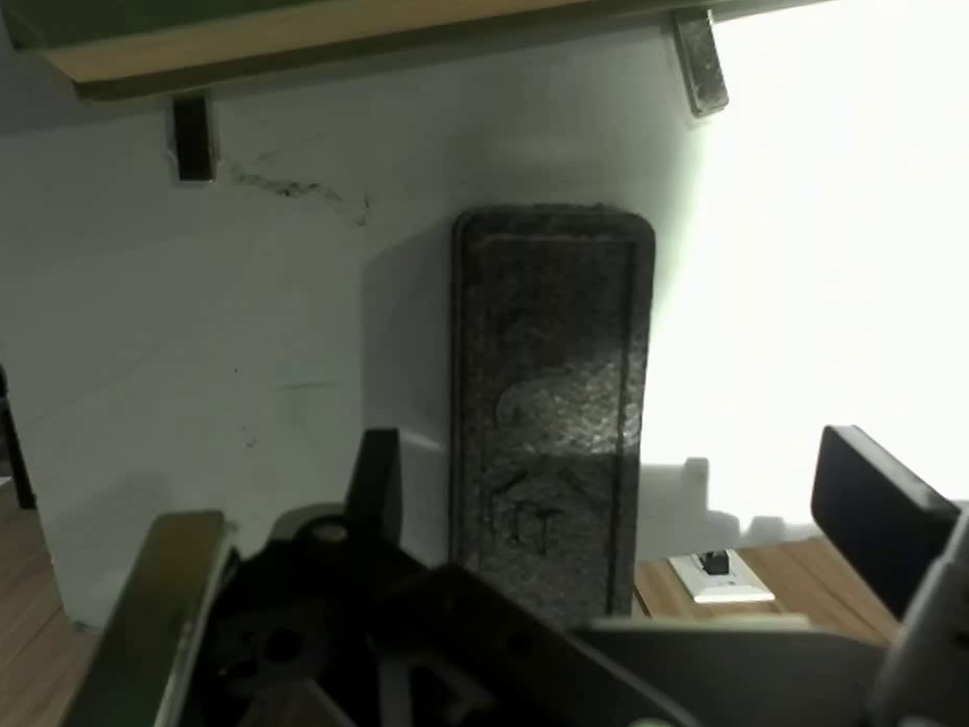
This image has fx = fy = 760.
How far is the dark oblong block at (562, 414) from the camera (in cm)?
22.4
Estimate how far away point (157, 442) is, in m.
0.236
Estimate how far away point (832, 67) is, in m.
0.212
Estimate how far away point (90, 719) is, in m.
0.077
